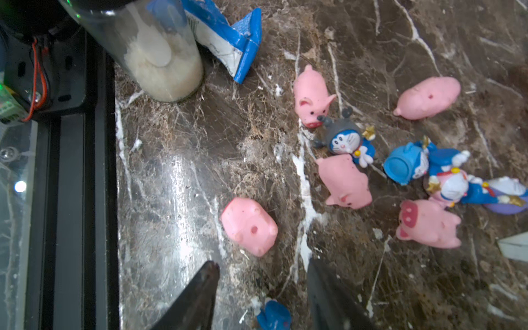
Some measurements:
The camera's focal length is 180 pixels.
Question: If this photo were flipped upside down, would the figurines appear below the blue figurine?
[A] no
[B] yes
Answer: B

Question: If I add a logo on one half, which half makes it overlap the figurines, right or left?
[A] left
[B] right
Answer: B

Question: To drag the figurines toward the centre of the photo, which way should it be pulled, left or right?
[A] right
[B] left
Answer: B

